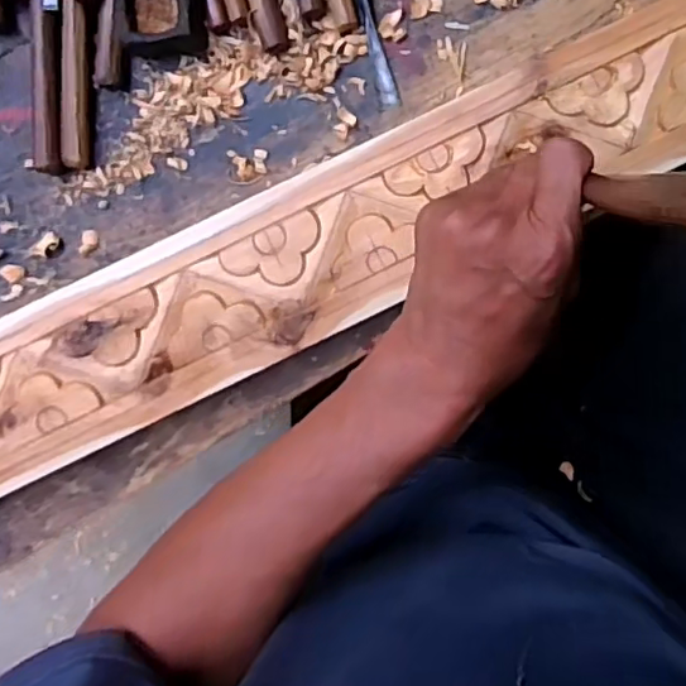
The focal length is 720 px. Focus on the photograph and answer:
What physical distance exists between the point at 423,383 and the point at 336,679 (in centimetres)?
12.9

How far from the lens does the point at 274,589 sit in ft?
1.309

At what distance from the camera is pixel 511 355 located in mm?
341

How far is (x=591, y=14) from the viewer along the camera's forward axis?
41.9 cm

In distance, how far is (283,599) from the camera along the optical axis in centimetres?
40.2

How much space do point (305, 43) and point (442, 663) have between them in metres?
0.355

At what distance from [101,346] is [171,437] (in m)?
0.077

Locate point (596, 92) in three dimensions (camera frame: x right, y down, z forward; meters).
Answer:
(0.156, -0.153, 0.399)

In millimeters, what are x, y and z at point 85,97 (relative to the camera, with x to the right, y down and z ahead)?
(-166, -166, 479)

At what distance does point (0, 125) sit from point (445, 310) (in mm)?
351

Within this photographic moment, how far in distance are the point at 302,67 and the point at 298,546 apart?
284 millimetres

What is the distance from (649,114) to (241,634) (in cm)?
35.9

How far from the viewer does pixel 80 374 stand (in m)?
0.485

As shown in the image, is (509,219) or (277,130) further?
(277,130)

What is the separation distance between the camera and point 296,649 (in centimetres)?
38.0

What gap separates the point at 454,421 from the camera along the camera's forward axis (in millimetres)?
360

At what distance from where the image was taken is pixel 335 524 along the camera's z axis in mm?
390

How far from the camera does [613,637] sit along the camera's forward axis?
39.1cm

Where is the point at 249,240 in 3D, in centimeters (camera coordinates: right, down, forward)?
(-5.4, -6.8, 45.3)
